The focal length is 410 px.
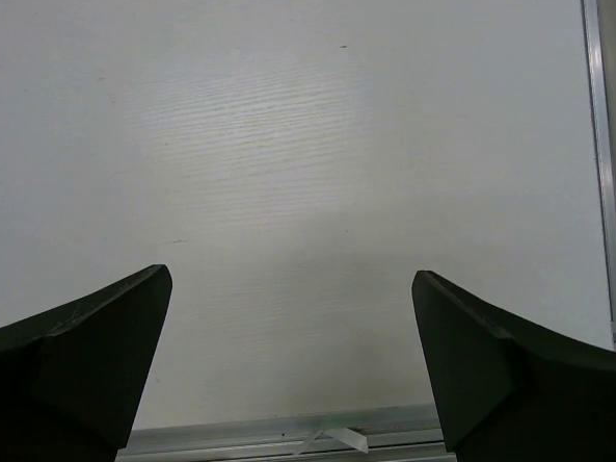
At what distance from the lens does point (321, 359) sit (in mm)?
335

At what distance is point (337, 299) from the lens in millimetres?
334

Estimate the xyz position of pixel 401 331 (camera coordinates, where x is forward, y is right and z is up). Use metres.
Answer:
(0.332, 0.077, -0.082)

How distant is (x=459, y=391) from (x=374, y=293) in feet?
0.74

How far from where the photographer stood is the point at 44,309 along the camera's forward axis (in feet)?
1.12

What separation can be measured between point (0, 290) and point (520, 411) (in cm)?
40.3

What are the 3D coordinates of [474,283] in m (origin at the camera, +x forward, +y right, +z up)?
(0.330, 0.135, -0.043)

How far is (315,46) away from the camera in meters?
0.33

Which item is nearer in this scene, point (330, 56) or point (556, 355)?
point (556, 355)

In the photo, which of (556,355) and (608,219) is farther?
(608,219)

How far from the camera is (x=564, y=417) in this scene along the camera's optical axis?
6.4cm

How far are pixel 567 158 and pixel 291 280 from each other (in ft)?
0.80

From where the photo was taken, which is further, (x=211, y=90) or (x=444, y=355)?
(x=211, y=90)

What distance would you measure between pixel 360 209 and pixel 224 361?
0.555 ft

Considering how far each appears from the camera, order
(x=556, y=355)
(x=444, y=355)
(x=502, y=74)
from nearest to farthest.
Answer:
(x=556, y=355), (x=444, y=355), (x=502, y=74)

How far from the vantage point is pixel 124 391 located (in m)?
0.12

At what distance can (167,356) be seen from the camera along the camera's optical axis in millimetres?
339

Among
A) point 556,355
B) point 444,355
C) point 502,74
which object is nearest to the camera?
point 556,355

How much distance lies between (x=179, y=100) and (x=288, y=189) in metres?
0.12

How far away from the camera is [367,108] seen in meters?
0.33

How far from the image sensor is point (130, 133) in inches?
13.17

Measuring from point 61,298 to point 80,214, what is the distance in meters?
0.07

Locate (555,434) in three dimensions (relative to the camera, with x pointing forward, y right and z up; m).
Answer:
(0.067, 0.042, -0.034)
